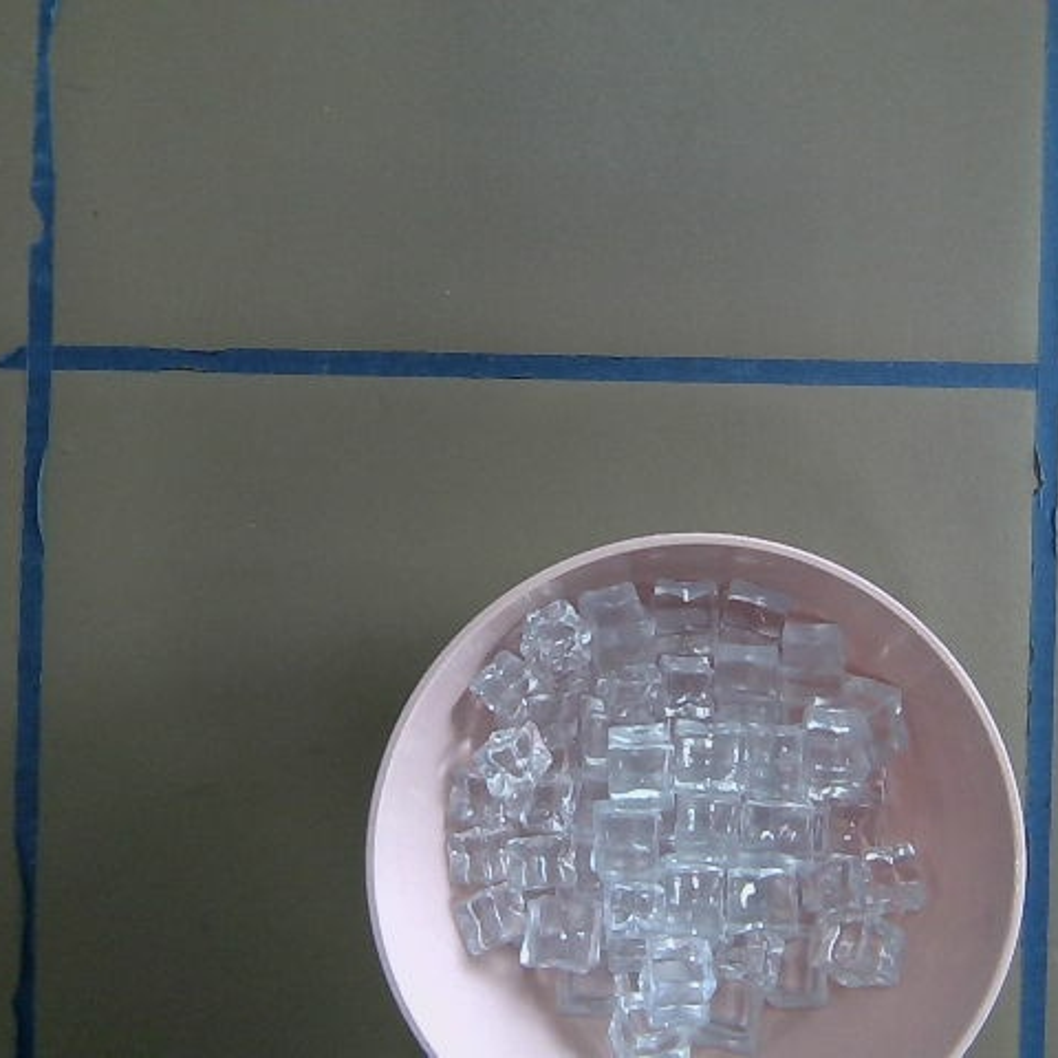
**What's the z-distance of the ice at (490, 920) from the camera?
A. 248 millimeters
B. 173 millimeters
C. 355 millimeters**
C.

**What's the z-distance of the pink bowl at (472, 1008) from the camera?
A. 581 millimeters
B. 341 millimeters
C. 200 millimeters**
B.

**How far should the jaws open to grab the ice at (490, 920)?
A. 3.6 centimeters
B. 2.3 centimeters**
B.

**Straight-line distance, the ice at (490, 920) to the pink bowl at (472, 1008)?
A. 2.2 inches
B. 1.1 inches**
B.

